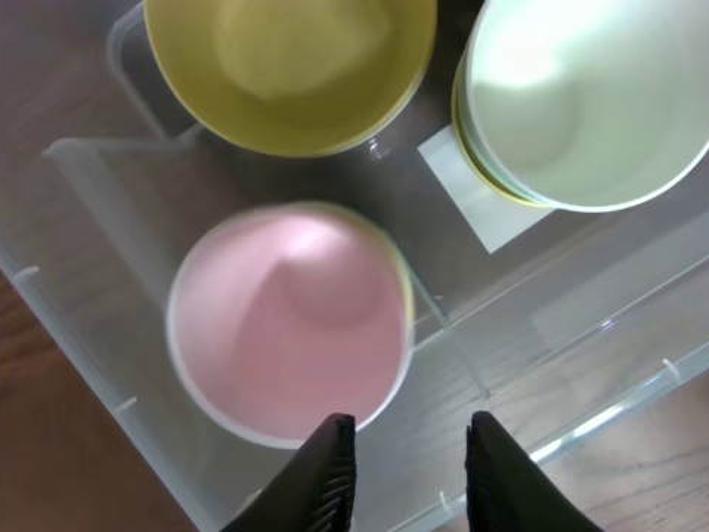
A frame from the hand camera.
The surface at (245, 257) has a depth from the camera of 157 mm.
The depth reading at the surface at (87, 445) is 320 mm.
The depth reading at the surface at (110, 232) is 296 mm.
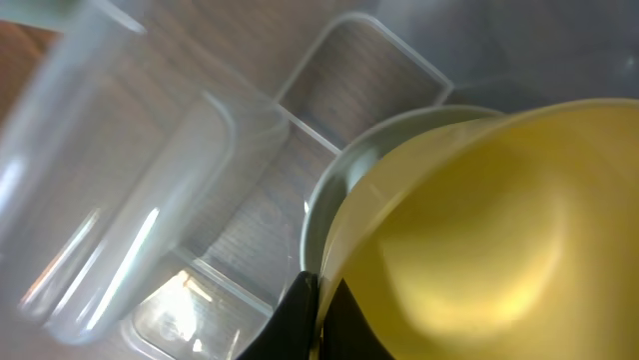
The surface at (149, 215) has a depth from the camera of 194 mm.
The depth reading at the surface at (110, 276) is 200 mm.
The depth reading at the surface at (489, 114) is 185 mm.
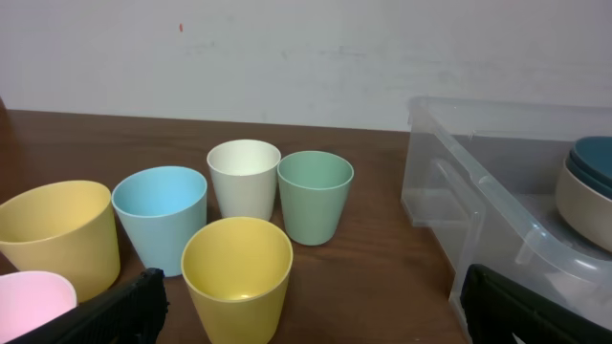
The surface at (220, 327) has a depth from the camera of 201 mm.
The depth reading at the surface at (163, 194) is 303 mm.
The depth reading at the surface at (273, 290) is 193 mm.
